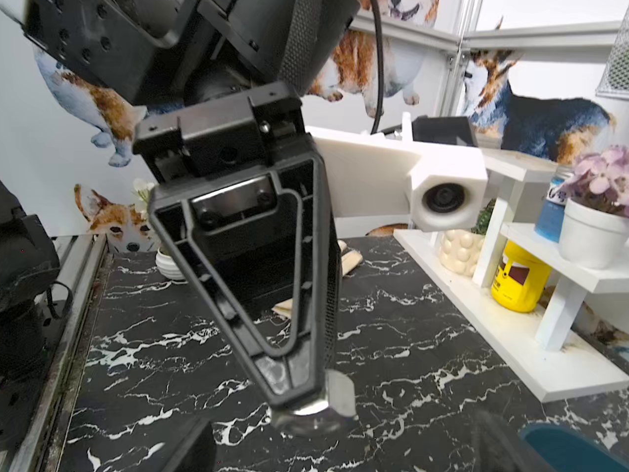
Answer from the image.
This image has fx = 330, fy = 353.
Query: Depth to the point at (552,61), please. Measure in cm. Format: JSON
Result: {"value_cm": 57.2}
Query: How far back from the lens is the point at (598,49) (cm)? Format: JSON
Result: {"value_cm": 50.6}
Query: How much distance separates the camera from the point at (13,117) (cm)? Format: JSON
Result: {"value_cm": 55.2}
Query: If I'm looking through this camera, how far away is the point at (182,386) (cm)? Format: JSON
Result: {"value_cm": 36.8}
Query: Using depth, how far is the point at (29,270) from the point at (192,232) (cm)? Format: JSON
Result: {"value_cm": 30.5}
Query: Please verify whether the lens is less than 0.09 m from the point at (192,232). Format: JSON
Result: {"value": false}
